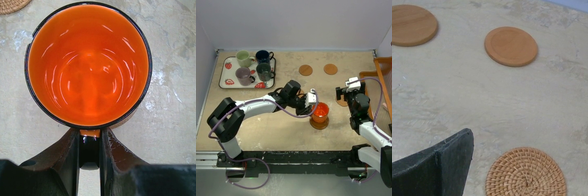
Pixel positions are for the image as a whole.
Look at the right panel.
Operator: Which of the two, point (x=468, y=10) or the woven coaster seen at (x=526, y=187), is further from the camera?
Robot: Point (x=468, y=10).
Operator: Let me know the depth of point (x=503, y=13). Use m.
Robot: 0.448 m, roughly.
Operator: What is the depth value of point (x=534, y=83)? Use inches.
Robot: The camera is 14.1 in from point (x=534, y=83).
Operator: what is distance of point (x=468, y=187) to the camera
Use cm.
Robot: Its depth is about 26.9 cm.
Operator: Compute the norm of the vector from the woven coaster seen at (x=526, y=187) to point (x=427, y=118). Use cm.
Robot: Looks like 15.4 cm.
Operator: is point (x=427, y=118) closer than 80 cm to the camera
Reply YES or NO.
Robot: YES
